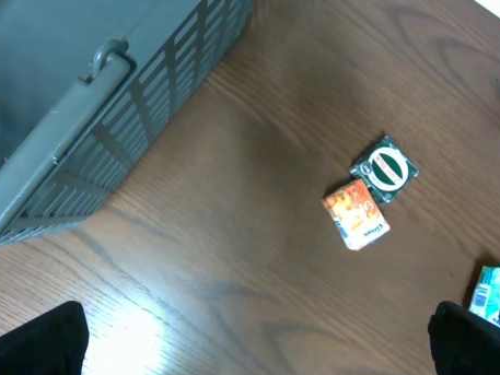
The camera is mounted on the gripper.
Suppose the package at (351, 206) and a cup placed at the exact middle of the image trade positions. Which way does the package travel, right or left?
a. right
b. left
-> b
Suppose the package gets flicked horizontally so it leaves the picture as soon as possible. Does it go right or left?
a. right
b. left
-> a
